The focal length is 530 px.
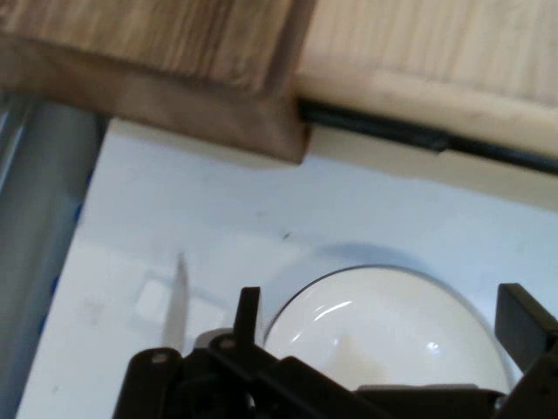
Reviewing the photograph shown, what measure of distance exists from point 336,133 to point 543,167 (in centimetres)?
16.7

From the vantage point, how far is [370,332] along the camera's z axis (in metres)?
0.415

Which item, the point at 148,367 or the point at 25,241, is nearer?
the point at 148,367

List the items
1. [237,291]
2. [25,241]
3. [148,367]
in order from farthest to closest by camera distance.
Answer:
[25,241], [237,291], [148,367]

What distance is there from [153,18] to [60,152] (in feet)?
1.373

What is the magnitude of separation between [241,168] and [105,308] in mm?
168

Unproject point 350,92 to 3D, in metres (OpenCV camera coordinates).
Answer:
(0.048, -0.078, 0.355)

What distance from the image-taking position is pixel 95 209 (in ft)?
1.569

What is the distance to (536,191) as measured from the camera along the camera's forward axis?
427 millimetres

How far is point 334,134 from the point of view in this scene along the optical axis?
46.4 cm

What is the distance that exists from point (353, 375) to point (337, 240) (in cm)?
10.7

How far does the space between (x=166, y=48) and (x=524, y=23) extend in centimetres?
29.6

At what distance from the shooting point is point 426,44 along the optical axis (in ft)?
1.463

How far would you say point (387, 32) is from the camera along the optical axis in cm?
45.3

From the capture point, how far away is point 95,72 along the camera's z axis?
0.379 m

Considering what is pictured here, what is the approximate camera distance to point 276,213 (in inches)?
17.85

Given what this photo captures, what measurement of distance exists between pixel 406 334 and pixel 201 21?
274 mm

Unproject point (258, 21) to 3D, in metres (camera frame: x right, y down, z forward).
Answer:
(-0.014, -0.121, 0.343)

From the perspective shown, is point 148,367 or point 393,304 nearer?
point 148,367

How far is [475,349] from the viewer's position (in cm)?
40.0

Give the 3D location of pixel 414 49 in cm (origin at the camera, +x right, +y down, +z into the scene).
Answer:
(11.3, -13.4, 44.6)

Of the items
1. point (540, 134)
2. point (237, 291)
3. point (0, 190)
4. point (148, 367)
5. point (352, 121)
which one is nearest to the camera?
point (148, 367)

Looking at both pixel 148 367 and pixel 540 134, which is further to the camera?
pixel 540 134
